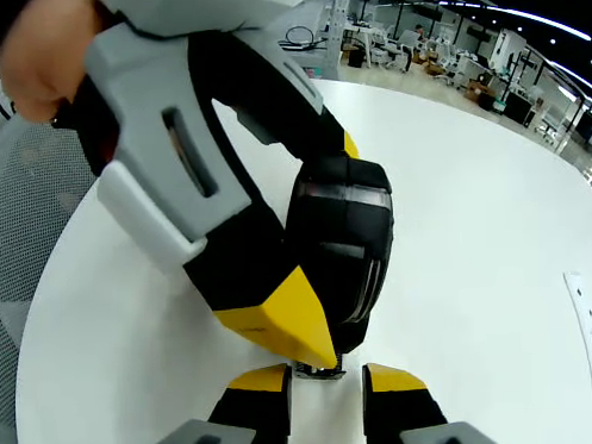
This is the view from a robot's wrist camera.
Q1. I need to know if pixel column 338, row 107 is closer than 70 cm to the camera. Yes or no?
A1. Yes.

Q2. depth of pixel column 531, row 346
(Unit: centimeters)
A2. 11.5 cm.

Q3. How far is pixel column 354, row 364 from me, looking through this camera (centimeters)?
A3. 12.3 cm.

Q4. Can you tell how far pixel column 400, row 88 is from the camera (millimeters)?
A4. 2861 mm.

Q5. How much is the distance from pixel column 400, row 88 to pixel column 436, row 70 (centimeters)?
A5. 193.4 cm.

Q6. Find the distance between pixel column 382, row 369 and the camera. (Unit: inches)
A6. 3.5 in.

